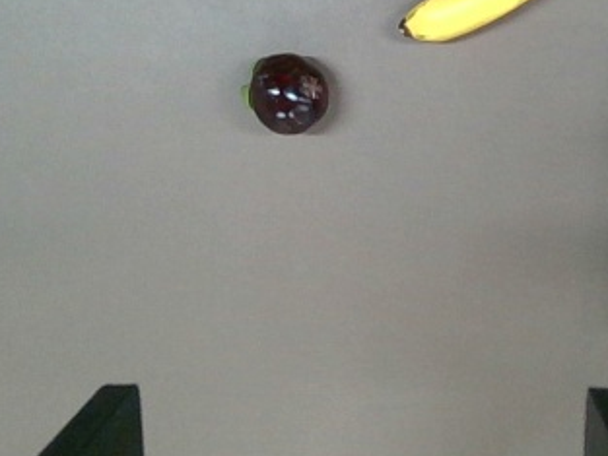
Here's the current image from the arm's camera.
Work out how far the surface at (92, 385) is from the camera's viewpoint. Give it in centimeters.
Roughly 69.8 centimeters
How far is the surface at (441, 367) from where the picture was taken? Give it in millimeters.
Roughly 633 millimeters
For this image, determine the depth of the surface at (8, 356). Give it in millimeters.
Roughly 705 millimeters
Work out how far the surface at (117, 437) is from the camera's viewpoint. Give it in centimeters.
Roughly 15.0 centimeters
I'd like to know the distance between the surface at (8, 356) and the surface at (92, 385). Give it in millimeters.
Roughly 77 millimeters
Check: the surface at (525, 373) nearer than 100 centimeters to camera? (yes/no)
Yes
